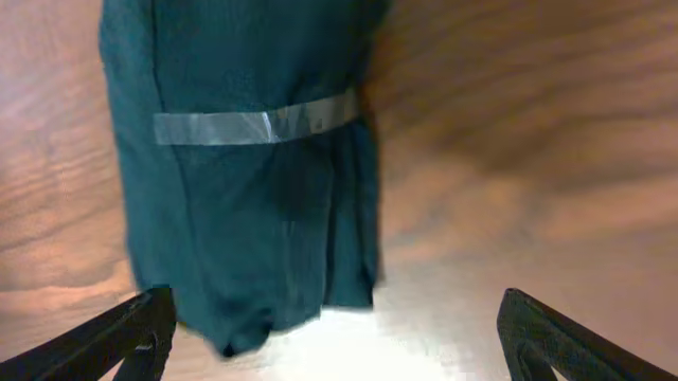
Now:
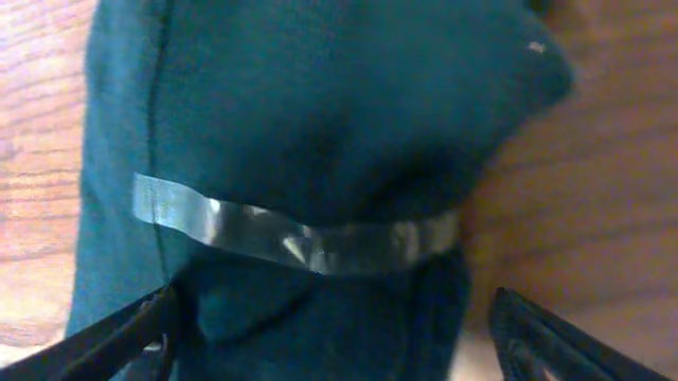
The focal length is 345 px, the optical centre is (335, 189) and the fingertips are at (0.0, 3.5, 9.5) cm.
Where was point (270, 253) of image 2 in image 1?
[245, 138]
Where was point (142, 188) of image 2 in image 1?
[160, 124]
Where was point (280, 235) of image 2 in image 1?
[248, 125]
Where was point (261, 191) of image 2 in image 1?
[230, 101]
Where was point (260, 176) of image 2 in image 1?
[228, 92]
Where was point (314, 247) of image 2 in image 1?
[270, 126]
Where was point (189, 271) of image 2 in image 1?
[197, 171]
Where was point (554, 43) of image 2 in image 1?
out of view
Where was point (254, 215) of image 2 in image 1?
[230, 117]
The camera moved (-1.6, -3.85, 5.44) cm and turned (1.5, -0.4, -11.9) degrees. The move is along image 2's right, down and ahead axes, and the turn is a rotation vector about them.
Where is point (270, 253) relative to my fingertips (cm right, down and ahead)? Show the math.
Match in image 1: (245, 138)
Lens distortion: small
With the camera's turn undone = (245, 138) rotated by (-1.5, 0.4, 11.9) degrees = (259, 130)
Parallax in y = 130 - 253 = -123 px
Pixels from centre = 130 - 189 = -59 px
Depth = (focal length * move down - pixels from centre * move ahead) / parallax = (345 * (-3.85) - (-59) * 5.44) / (-123) = (-1328.25 - (-320.96)) / (-123) = -1007.29 / (-123) = 8.2 cm
Right of the camera = (x - centre x) * depth / focal length = (270 - 335) * 8.2 / 345 = -1.5 cm
Down from the camera = (y - centre y) * depth / focal length = (253 - 189) * 8.2 / 345 = 1.5 cm
From the fingertips = (right, down, depth) - fingertips = (-1.5, 1.5, 8.2) - (0.0, 3.5, 9.5) = (-1.5, -2.0, -1.3) cm
Between the fingers? no
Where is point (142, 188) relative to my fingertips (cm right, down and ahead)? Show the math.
Match in image 1: (160, 124)
Lens distortion: small
With the camera's turn undone = (160, 124) rotated by (-1.5, 0.4, 11.9) degrees = (180, 99)
Parallax in y = 99 - 188 = -89 px
Pixels from centre = 99 - 189 = -90 px
Depth = (focal length * move down - pixels from centre * move ahead) / parallax = (345 * (-3.85) - (-90) * 5.44) / (-89) = (-1328.25 - (-489.6)) / (-89) = -838.65 / (-89) = 9.4 cm
Right of the camera = (x - centre x) * depth / focal length = (142 - 335) * 9.4 / 345 = -5.3 cm
Down from the camera = (y - centre y) * depth / focal length = (188 - 189) * 9.4 / 345 = 0.0 cm
From the fingertips = (right, down, depth) - fingertips = (-5.3, 0.0, 9.4) - (0.0, 3.5, 9.5) = (-5.3, -3.5, -0.1) cm
Between the fingers? no
